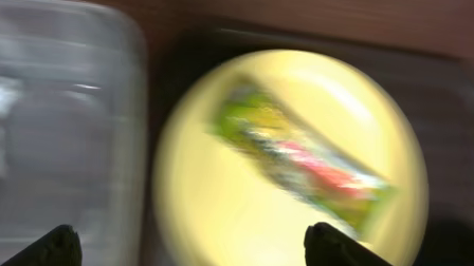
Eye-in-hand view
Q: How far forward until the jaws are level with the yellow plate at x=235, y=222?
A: About 11.5 centimeters, forward only.
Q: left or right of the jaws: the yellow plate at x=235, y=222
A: The yellow plate at x=235, y=222? right.
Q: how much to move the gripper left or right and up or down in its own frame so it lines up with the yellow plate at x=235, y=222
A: Move 3.2 centimeters right and 9.8 centimeters down.
